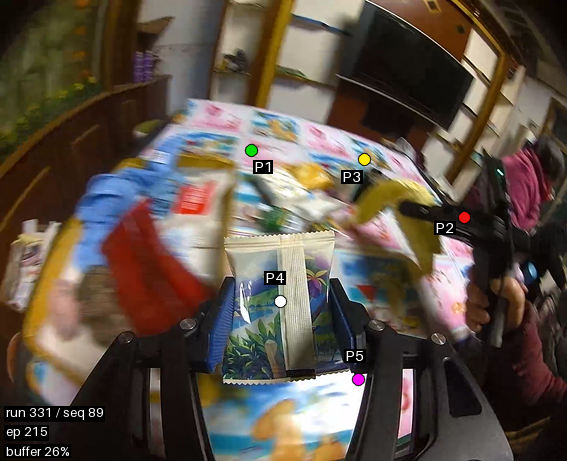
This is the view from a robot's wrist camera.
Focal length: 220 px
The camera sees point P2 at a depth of 166mm.
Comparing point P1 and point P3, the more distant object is point P3.
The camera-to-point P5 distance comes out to 167mm.
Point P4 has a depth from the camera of 101mm.
